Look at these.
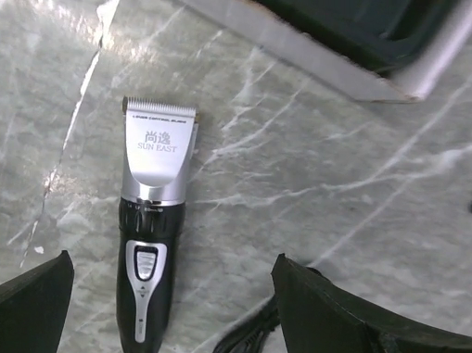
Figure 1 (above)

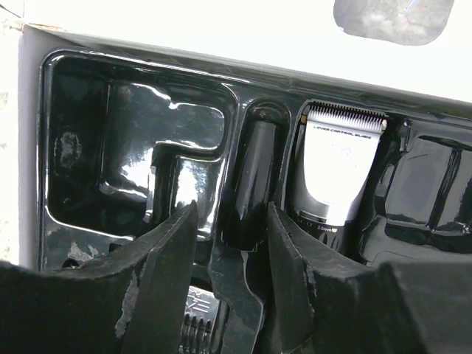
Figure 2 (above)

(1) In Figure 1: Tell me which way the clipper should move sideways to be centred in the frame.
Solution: right
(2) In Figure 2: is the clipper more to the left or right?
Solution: right
